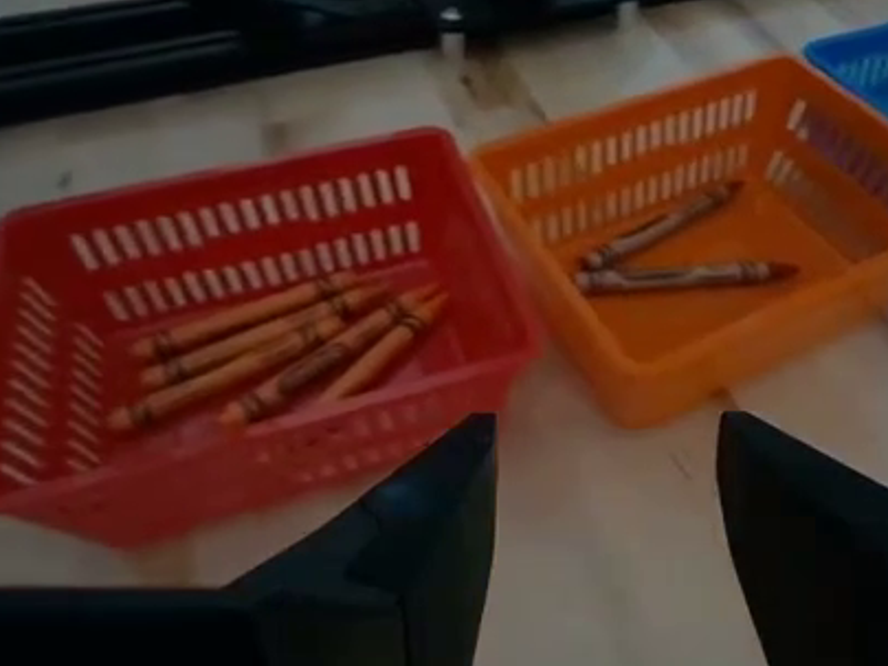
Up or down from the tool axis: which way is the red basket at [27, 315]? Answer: Down.
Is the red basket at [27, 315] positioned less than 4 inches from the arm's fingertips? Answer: Nope.
